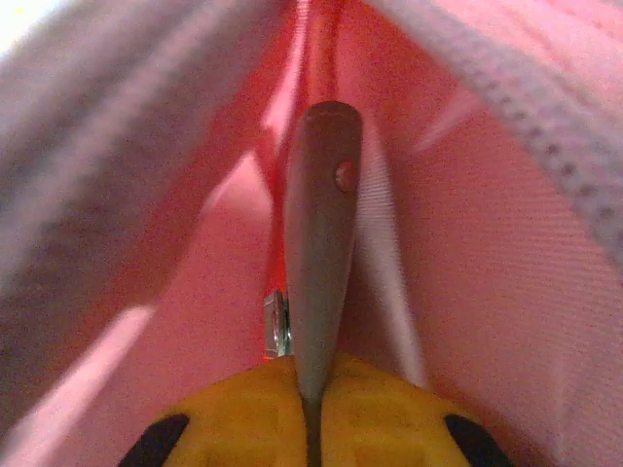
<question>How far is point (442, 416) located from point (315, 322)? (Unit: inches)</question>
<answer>Approximately 1.1in</answer>
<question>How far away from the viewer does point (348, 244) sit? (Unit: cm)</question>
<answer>Approximately 7.7cm</answer>
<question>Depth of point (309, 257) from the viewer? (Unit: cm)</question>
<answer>Approximately 7.5cm</answer>
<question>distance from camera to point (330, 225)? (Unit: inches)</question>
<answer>Approximately 3.0in</answer>
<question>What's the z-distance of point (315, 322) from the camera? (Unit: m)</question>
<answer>Approximately 0.076m</answer>
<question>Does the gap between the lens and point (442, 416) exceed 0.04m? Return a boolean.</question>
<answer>True</answer>
